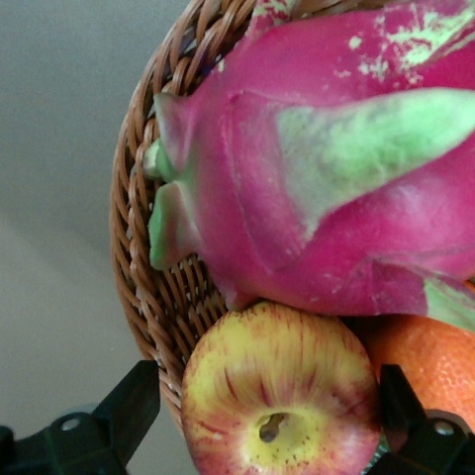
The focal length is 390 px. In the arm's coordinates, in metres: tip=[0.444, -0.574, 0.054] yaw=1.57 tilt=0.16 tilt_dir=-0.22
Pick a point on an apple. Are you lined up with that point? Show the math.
Apple: at (281, 398)
Spot straight below the gripper: (269, 386)
Gap right in the picture ≈ 0.008 m
Gap up in the picture ≈ 0.025 m (measured parallel to the ground, though from here the point appears below the landing spot)
Picture right, in the arm's axes = (cos(yaw), sin(yaw)) = (cos(1.57), sin(1.57)) = (0.001, 1.000)
Picture up, in the arm's axes = (-sin(yaw), cos(yaw)) = (-1.000, 0.001)
Move = gap right * picture right + gap up * picture up = 0.008 * (0.001, 1.000) + 0.025 * (-1.000, 0.001) = (-0.025, 0.008) m
Goal = tip + move = (0.444, -0.574) + (-0.025, 0.008) = (0.419, -0.566) m
Distance to move = sqrt((-0.025)^2 + 0.008^2) = 0.026 m
Lined up (within 0.02 m)? 0.026 >= 0.02, so no
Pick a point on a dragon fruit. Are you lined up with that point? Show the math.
Dragon fruit: at (360, 157)
Spot straight below the gripper: (269, 386)
Gap right in the picture ≈ 0.028 m
Gap up in the picture ≈ 0.097 m
Picture right, in the arm's axes = (cos(yaw), sin(yaw)) = (cos(1.57), sin(1.57)) = (0.001, 1.000)
Picture up, in the arm's axes = (-sin(yaw), cos(yaw)) = (-1.000, 0.001)
Move = gap right * picture right + gap up * picture up = 0.028 * (0.001, 1.000) + 0.097 * (-1.000, 0.001) = (-0.097, 0.028) m
Goal = tip + move = (0.444, -0.574) + (-0.097, 0.028) = (0.347, -0.546) m
Distance to move = sqrt((-0.097)^2 + 0.028^2) = 0.101 m
Lined up (within 0.02 m)? 0.101 >= 0.02, so no
